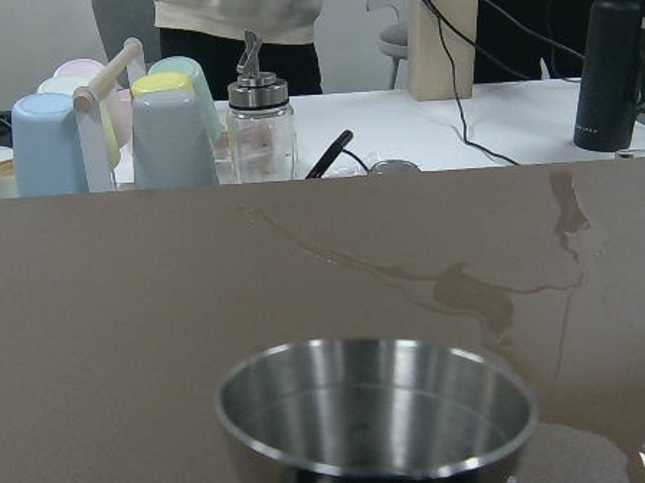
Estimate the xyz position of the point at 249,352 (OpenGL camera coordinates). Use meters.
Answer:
(-0.035, -0.054, -0.325)

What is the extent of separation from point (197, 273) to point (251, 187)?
0.135 meters

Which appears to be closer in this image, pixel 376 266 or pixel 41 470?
pixel 41 470

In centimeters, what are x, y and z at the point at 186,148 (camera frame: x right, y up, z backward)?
(-11.3, 7.7, -55.6)

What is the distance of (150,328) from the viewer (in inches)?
13.66

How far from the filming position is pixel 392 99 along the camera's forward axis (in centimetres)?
114.1

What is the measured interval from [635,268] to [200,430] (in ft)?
0.860

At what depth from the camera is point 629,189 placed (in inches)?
19.33

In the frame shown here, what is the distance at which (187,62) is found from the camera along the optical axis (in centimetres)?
67.6

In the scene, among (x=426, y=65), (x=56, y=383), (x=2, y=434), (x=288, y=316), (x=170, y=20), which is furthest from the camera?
(x=170, y=20)

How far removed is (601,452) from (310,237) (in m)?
0.226

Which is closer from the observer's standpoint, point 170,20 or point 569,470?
point 569,470

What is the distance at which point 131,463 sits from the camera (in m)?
0.262

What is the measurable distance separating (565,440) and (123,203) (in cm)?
35.4

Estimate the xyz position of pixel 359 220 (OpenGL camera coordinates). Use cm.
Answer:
(2.5, 1.4, -45.7)

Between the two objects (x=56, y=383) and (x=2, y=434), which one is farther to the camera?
(x=56, y=383)

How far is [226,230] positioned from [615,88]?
0.596 metres

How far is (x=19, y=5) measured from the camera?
2.147 m

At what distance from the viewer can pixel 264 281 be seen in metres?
0.388

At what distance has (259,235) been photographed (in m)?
0.443

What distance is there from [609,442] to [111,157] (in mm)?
525

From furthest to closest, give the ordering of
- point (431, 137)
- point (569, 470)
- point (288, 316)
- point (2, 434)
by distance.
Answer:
point (431, 137), point (288, 316), point (2, 434), point (569, 470)

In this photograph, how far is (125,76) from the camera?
664mm
